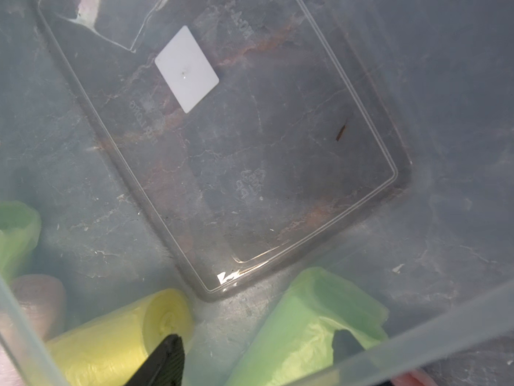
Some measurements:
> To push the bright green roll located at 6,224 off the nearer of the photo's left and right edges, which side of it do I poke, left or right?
Right.
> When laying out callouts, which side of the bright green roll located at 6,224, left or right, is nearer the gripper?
Right.
